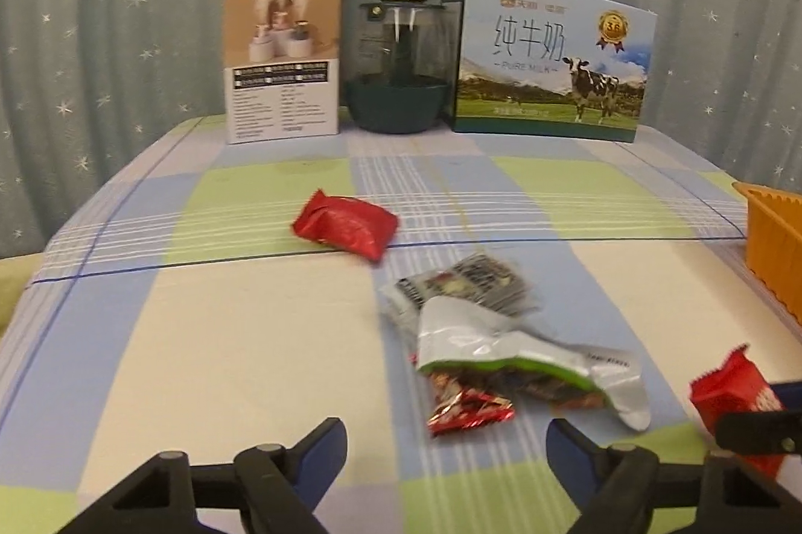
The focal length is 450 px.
Quick check: is the small red foil sweet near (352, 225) too wide for fingers that open to 7.9cm?
1. No
2. Yes
Answer:
1
On the screen, which way vertically is the small red foil sweet from the torn silver-and-green snack bag near (459, 334)? Up or down?
1. down
2. up
Answer:
2
